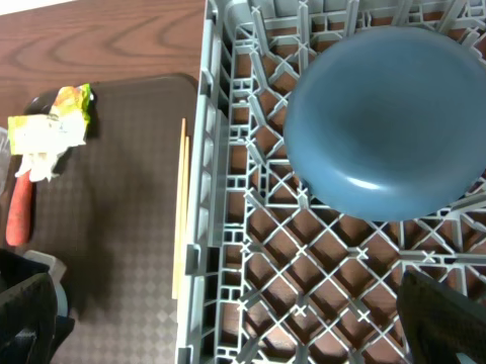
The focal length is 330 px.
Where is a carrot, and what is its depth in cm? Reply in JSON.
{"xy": [18, 220], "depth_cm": 47.1}
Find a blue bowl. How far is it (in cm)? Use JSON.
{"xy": [392, 121], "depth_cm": 28.7}
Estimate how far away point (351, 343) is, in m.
0.351
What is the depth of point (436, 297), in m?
0.077
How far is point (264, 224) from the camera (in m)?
0.400
